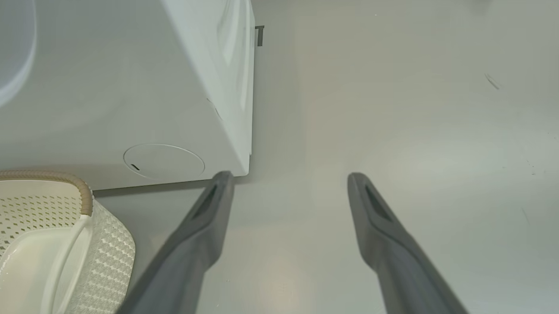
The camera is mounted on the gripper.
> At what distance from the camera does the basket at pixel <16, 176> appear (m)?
0.33 m
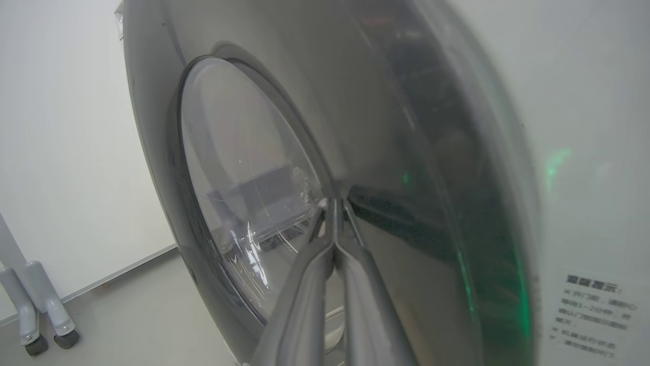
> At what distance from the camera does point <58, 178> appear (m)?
0.71 m
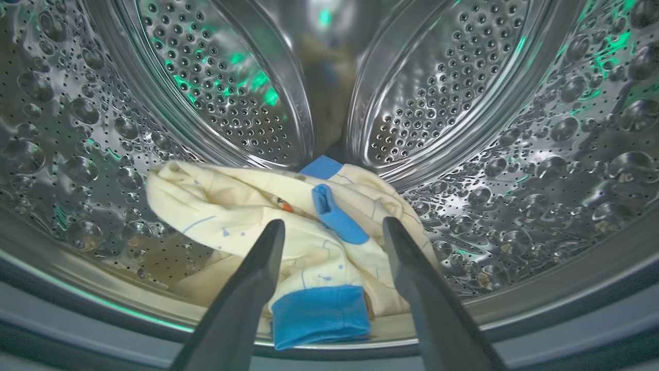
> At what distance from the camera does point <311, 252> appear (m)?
0.14 m
